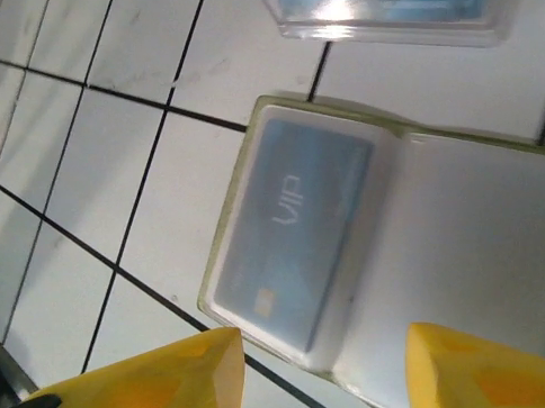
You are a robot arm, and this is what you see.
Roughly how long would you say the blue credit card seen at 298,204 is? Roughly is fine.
0.09 meters
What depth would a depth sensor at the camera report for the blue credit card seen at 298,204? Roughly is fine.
0.18 meters
